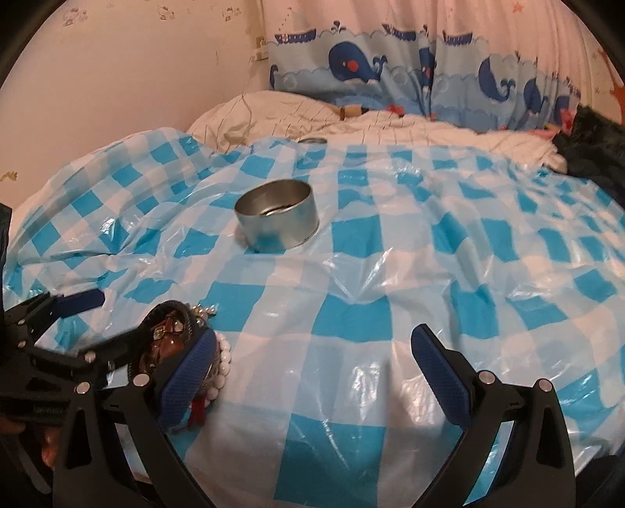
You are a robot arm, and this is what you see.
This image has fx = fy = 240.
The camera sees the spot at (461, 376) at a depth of 0.065 m.
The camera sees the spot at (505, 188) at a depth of 0.278 m.
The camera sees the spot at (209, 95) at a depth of 0.922 m.
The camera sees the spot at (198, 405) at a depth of 0.115 m.
